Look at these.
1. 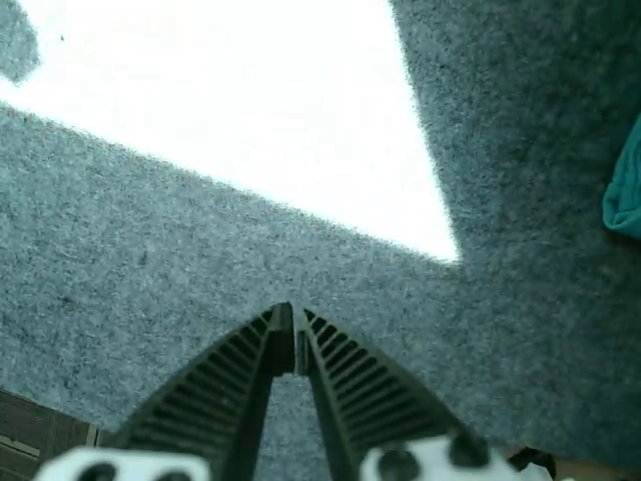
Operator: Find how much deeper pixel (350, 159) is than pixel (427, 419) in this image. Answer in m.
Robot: 0.148 metres.
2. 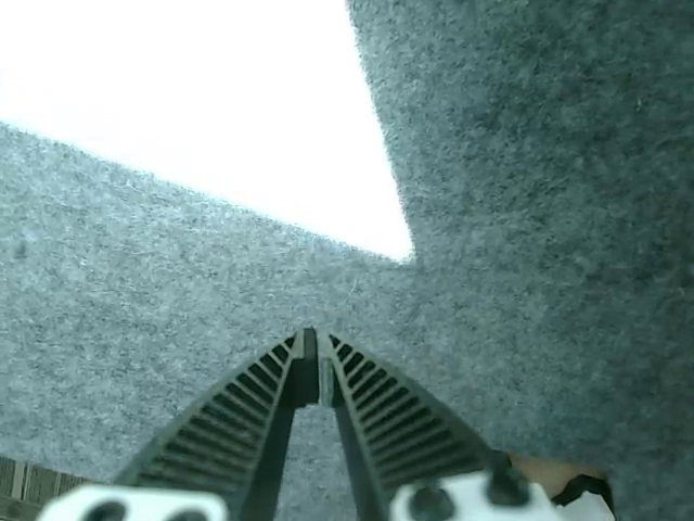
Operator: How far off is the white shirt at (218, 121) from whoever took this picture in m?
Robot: 0.197 metres.
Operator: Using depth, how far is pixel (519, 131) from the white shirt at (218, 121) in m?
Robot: 0.120 metres.
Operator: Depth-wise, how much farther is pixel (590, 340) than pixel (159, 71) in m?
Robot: 0.036 metres.
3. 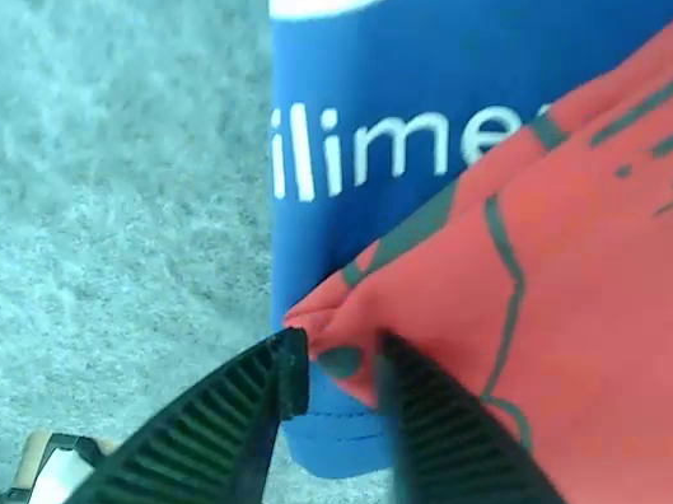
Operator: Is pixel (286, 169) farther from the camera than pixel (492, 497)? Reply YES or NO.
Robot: YES.
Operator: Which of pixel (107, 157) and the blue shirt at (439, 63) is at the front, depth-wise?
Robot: The blue shirt at (439, 63).
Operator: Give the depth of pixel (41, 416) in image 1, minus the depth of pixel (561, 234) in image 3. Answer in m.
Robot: 0.998 metres.
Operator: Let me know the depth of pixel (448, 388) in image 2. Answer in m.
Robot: 0.235 metres.
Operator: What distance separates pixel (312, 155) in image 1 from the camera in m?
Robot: 0.233 metres.
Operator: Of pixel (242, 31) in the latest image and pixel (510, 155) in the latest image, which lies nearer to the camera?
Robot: Pixel (510, 155) in the latest image.
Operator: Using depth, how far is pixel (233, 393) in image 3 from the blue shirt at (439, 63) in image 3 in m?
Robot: 0.074 metres.
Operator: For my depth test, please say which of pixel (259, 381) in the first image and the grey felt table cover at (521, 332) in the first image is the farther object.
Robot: The grey felt table cover at (521, 332) in the first image.
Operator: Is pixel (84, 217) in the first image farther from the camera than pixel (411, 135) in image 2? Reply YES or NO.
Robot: YES.
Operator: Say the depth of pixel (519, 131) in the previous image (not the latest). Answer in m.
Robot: 0.195 metres.
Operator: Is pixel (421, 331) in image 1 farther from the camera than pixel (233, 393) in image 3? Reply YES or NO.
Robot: YES.
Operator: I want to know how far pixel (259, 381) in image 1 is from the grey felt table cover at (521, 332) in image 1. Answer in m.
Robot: 0.178 metres.
